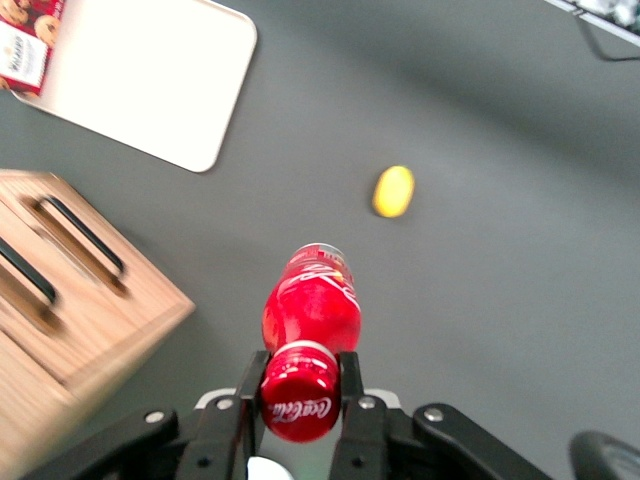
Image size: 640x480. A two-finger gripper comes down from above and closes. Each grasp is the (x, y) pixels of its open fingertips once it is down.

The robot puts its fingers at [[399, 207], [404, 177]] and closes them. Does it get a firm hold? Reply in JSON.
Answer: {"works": false, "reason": "too_narrow"}

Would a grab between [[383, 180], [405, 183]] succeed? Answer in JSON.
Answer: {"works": false, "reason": "too_narrow"}

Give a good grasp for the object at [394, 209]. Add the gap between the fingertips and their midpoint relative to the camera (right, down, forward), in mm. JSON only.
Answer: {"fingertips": [[371, 185], [413, 197]], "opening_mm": 72, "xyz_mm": [112, -81, 639]}

